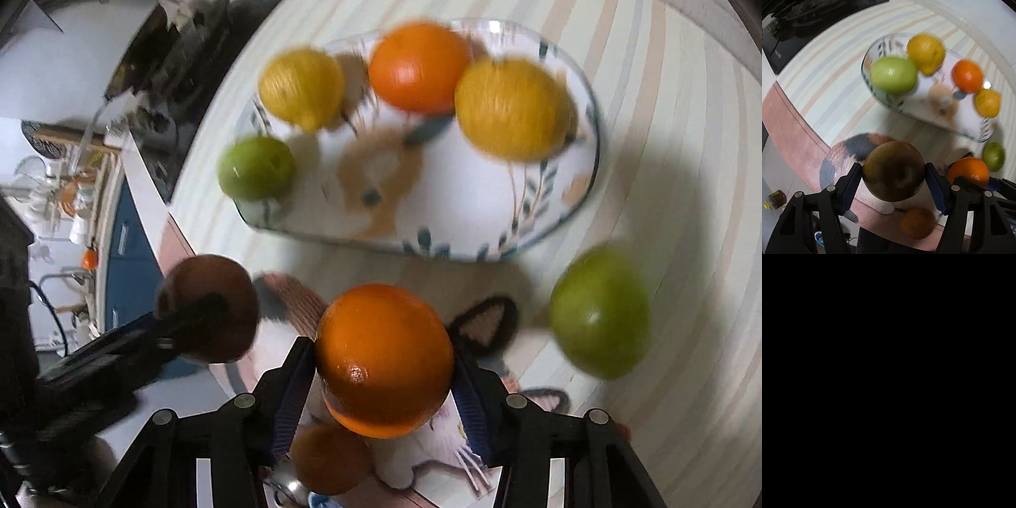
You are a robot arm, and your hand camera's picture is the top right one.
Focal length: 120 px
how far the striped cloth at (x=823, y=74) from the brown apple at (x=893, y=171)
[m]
0.197 meters
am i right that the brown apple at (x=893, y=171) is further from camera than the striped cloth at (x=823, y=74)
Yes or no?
no
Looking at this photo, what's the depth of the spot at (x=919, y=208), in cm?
14.7 centimeters
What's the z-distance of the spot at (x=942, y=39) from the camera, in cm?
21.5 centimeters
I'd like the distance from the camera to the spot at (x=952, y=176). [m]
0.131 meters
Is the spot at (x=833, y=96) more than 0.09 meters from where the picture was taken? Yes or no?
yes
